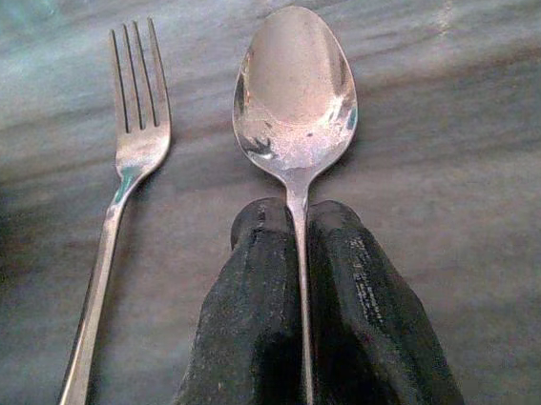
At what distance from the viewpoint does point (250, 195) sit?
112 mm

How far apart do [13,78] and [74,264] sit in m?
0.148

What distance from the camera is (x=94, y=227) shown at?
12.0 cm

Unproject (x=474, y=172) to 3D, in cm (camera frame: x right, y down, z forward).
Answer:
(5.2, -0.8, 9.7)

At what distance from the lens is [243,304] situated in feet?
0.205

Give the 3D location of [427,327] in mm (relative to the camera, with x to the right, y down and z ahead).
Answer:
(27, 22, 68)

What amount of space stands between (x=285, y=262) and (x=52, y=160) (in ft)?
0.384

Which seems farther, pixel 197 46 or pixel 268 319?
pixel 197 46

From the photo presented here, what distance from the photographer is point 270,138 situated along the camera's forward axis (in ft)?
0.382

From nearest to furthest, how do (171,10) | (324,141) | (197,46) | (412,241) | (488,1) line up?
(412,241) → (324,141) → (488,1) → (197,46) → (171,10)

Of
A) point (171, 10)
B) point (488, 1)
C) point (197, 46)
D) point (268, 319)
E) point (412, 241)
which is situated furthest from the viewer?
point (171, 10)

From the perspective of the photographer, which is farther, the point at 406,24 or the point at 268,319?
the point at 406,24

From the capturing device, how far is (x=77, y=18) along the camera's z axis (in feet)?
0.764

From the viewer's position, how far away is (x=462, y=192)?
0.312 feet

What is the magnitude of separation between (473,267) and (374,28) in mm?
100

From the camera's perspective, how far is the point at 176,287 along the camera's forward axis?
100 millimetres

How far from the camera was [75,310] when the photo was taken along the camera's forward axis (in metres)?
0.103

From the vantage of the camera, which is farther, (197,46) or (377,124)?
(197,46)

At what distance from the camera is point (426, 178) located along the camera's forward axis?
10.0cm

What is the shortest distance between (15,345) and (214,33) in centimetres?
14.2

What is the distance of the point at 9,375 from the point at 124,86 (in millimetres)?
112

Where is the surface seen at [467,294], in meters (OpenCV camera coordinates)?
(0.041, 0.019, 0.080)

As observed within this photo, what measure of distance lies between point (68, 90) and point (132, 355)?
13.8 centimetres
